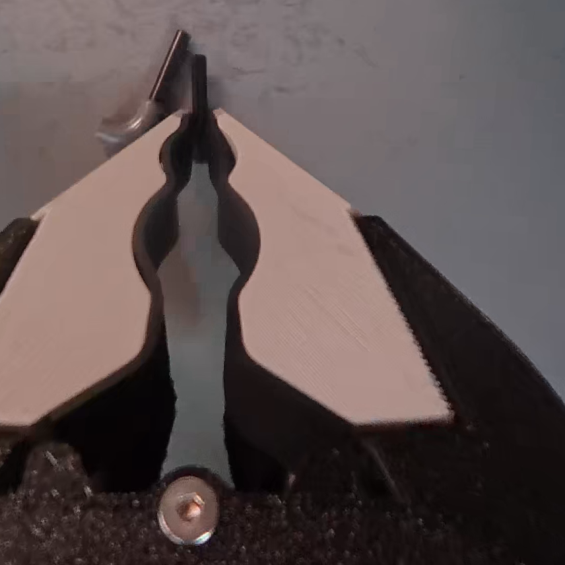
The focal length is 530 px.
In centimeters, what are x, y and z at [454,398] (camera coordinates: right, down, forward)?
(2.1, 1.3, 7.5)

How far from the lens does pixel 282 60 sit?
0.150 metres

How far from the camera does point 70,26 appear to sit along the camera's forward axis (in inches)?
5.49

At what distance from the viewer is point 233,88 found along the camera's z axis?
0.488 ft

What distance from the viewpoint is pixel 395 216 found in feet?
0.524

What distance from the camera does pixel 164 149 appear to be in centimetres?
11.2

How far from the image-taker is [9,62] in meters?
0.138

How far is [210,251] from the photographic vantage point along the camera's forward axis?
15.3cm

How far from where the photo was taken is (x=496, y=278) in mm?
166

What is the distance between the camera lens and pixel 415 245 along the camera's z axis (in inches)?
6.35
